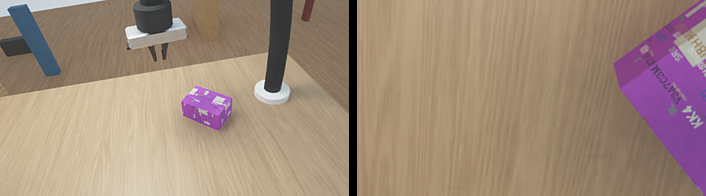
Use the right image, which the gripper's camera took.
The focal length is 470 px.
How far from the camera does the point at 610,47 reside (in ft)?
0.954

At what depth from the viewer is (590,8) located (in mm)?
285

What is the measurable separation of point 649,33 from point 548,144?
3.81 inches

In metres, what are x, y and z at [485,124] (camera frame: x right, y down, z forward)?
(-0.031, 0.018, 0.315)

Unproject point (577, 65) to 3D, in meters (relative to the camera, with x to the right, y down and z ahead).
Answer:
(0.029, -0.020, 0.296)

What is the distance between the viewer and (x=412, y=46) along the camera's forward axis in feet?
0.994

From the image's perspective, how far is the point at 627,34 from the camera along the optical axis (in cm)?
28.7

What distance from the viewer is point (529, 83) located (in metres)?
0.303

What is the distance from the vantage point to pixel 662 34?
0.270 meters

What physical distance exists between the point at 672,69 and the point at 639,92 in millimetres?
20

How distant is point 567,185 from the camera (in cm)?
32.3

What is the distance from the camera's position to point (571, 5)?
28.5 cm

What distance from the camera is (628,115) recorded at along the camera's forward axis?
0.303m

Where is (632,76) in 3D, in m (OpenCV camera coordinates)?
(0.052, -0.011, 0.246)
